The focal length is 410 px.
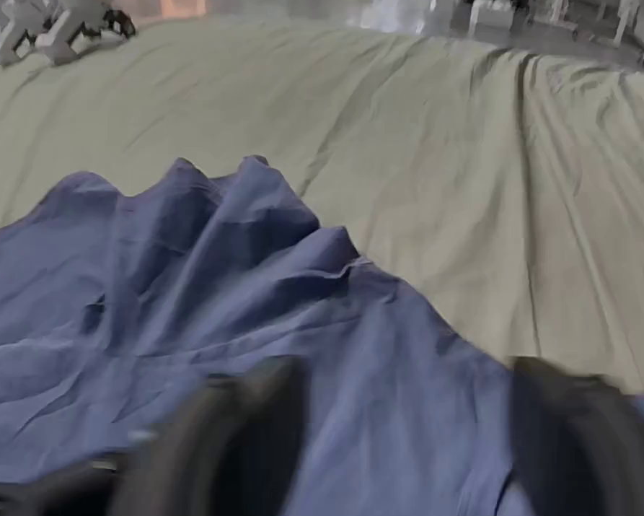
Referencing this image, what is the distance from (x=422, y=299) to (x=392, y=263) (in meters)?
0.043

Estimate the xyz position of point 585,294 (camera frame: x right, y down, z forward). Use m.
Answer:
(0.196, 0.034, 0.267)

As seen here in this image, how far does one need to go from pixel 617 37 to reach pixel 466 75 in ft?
11.081

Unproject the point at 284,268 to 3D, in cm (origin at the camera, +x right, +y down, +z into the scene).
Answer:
(-2.6, 0.8, 28.2)

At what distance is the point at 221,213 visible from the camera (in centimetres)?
30.2

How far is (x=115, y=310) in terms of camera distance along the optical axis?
0.886 ft

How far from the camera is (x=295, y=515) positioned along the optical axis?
184 millimetres

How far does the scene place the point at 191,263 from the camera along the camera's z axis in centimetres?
28.2

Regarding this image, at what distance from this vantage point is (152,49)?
0.686 meters

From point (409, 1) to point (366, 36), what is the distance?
132.62 inches

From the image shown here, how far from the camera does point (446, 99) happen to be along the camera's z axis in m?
0.502

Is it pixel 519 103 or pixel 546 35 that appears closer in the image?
pixel 519 103

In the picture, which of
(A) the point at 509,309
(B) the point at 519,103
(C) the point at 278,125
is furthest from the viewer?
(B) the point at 519,103

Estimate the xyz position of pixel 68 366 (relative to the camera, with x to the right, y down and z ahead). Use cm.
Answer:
(-17.0, 7.6, 24.1)

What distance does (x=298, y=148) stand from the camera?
41.6 centimetres

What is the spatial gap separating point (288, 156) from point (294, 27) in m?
0.520

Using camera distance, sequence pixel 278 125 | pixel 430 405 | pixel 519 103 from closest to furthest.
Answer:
pixel 430 405 < pixel 278 125 < pixel 519 103

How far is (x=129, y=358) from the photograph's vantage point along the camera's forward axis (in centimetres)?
24.8

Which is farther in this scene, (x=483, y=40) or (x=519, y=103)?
(x=483, y=40)

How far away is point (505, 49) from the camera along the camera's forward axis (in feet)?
2.242

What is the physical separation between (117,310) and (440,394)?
0.218 metres

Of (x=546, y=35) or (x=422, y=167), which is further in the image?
(x=546, y=35)

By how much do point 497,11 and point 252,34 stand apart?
9.038 ft
